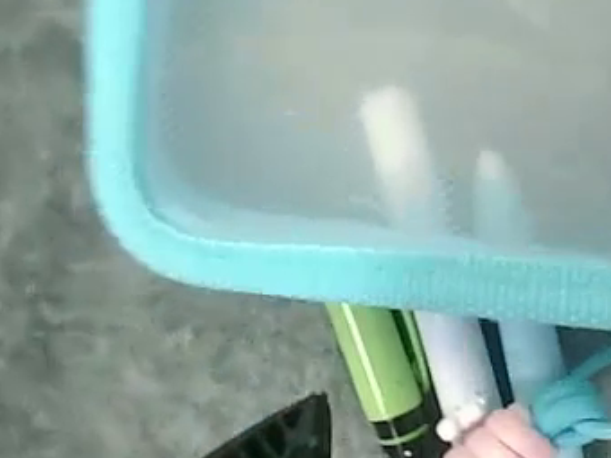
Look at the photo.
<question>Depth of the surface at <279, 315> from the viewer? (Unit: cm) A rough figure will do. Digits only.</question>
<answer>19</answer>
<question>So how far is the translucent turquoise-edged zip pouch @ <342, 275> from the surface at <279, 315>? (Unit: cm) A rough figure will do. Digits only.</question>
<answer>5</answer>
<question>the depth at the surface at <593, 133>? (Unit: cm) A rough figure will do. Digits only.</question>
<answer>17</answer>
